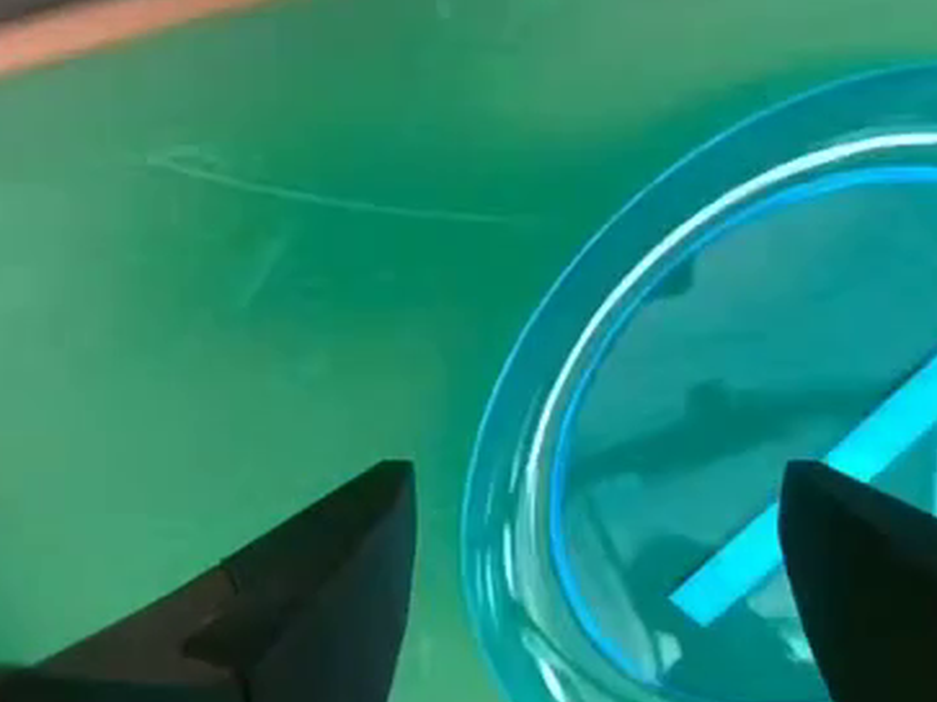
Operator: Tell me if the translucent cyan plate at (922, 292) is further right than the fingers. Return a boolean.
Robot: true
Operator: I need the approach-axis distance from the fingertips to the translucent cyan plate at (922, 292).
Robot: 2.0 inches
